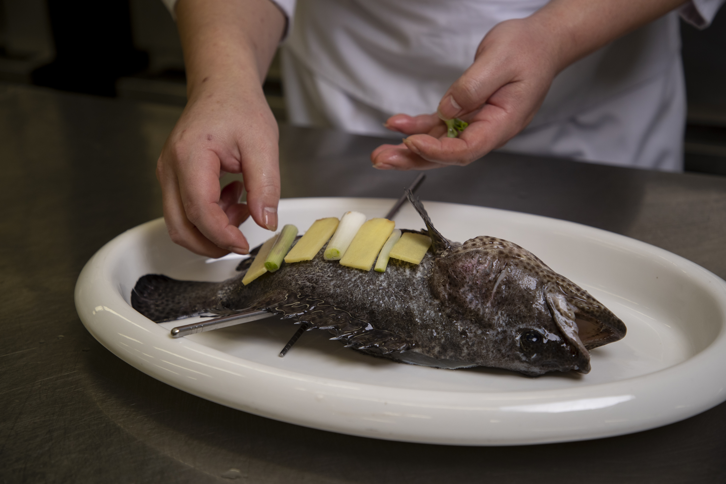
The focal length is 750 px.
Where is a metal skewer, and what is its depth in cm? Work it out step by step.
Location: (387, 216)
Endpoints: (279, 355), (423, 174)
Size in pixels = sqrt((423 - 279)^2 + (355 - 174)^2) = 231 px
True size: about 19.1 cm
Depth = focal length * true size / size in pixels = 750 * 19.1 / 231 = 62.0 cm
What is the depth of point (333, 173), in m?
0.821
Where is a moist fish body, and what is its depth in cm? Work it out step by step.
Location: (418, 306)
Endpoints: (135, 288), (625, 328)
Size in pixels = sqrt((625 - 135)^2 + (328 - 288)^2) = 492 px
True size: about 31.5 cm
Depth = focal length * true size / size in pixels = 750 * 31.5 / 492 = 48.0 cm
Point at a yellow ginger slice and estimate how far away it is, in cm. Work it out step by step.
Location: (367, 244)
Endpoints: (349, 266), (387, 219)
Size in pixels = sqrt((387 - 349)^2 + (266 - 219)^2) = 60 px
True size: about 4.1 cm
Depth = focal length * true size / size in pixels = 750 * 4.1 / 60 = 51.2 cm
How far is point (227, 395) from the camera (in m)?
0.424
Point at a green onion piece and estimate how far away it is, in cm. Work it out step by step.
Location: (343, 235)
Endpoints: (328, 260), (358, 212)
Size in pixels = sqrt((358 - 328)^2 + (260 - 212)^2) = 57 px
True size: about 4.0 cm
Depth = focal length * true size / size in pixels = 750 * 4.0 / 57 = 52.6 cm
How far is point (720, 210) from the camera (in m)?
0.708
